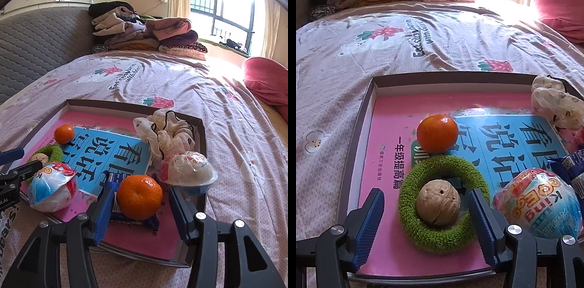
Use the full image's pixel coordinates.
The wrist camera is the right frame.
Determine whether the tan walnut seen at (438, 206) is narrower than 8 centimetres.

Yep

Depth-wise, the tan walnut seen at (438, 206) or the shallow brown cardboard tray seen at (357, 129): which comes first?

The tan walnut

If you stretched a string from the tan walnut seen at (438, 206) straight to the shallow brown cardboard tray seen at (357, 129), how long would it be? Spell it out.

Eleven centimetres

